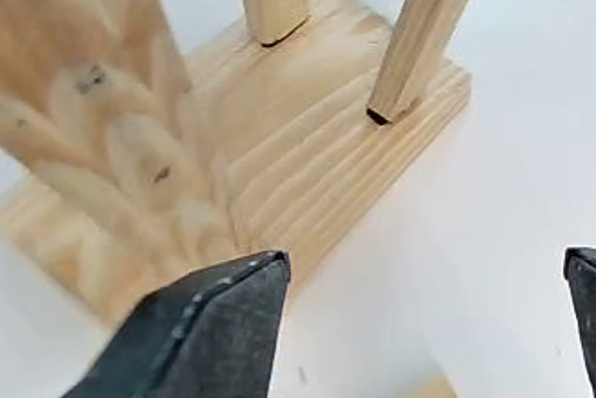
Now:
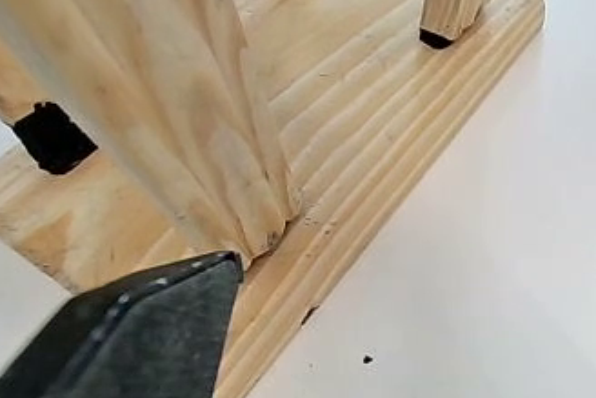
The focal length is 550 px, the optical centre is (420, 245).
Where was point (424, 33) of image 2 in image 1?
[370, 111]
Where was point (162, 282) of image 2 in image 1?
on the gripper
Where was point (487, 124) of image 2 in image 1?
[412, 186]
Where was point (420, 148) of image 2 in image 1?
[356, 207]
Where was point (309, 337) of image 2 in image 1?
hidden
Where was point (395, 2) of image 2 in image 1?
[351, 75]
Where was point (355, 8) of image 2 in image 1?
[318, 77]
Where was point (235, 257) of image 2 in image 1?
on the gripper
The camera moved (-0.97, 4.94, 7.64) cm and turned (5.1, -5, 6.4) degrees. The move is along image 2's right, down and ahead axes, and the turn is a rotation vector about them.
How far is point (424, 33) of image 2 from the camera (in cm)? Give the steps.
In image 1: (370, 111)
Lens distortion: small
Corrected for the turn = (370, 111) rotated by (-5.1, 5, -6.4) degrees = (407, 166)
Shift in y = 166 − 33 = 133 px
Pixels from centre = 166 − 245 = -79 px
Depth = (focal length × move down − pixels from centre × move ahead) ÷ shift = (550 × 4.94 − (-79) × 7.64) ÷ 133 = (2717 − (-603.56)) ÷ 133 = 3320.56 ÷ 133 = 25.0 cm
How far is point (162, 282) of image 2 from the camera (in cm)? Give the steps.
In image 1: it moves with the camera, so can't triangulate
Depth by eye ≈ 7.8 cm
